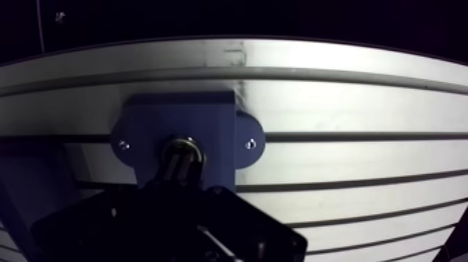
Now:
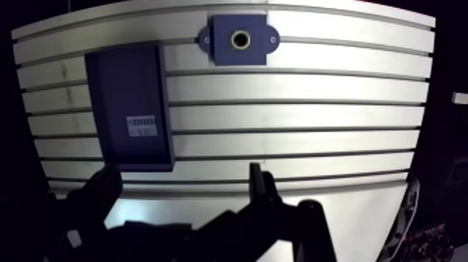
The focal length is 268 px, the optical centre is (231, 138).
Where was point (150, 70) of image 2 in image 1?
[53, 178]
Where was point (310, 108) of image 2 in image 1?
[310, 232]
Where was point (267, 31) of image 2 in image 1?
[240, 128]
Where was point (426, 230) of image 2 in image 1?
hidden
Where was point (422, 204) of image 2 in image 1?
hidden
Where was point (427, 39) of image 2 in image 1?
out of view
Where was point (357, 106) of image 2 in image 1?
[382, 221]
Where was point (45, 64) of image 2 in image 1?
out of view
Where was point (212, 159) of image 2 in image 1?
out of view
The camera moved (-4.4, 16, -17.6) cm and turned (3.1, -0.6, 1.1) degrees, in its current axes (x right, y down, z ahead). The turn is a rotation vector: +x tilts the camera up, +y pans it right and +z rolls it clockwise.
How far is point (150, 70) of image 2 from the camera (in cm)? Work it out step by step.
Same point in image 1: (53, 178)
Lens distortion: too large to triangulate
Depth ~ 39.2 cm
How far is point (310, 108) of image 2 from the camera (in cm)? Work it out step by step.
Same point in image 1: (310, 232)
Lens distortion: too large to triangulate
Depth ~ 42.7 cm
